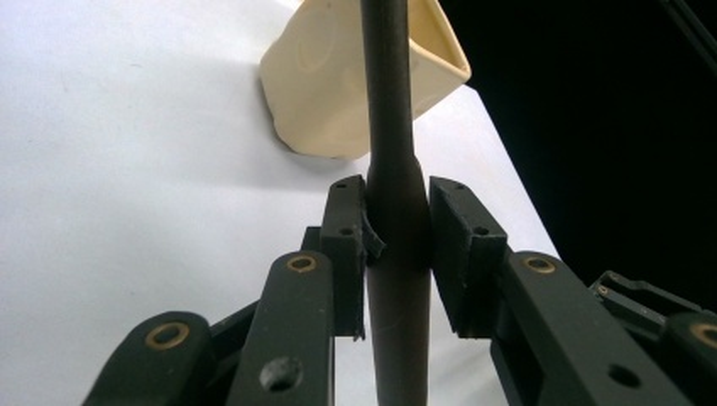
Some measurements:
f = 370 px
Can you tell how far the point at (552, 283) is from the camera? approx. 6.7 cm
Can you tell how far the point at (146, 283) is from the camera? approx. 15.3 cm
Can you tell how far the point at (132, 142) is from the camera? approx. 17.7 cm
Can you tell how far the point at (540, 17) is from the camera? approx. 118.8 cm
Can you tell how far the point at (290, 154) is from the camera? approx. 24.7 cm
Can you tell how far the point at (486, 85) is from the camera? approx. 133.0 cm
